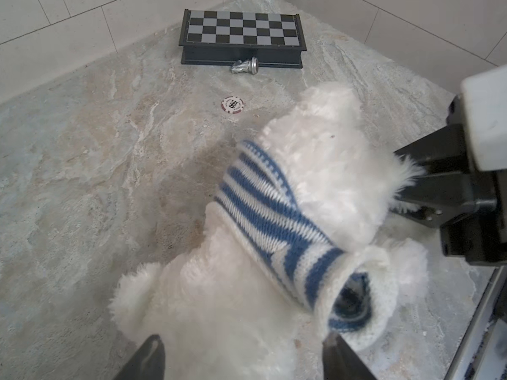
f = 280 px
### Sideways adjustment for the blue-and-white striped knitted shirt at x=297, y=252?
3.1 cm to the right

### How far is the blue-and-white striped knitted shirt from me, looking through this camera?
Around 15.0 cm

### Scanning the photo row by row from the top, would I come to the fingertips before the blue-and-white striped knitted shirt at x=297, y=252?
No

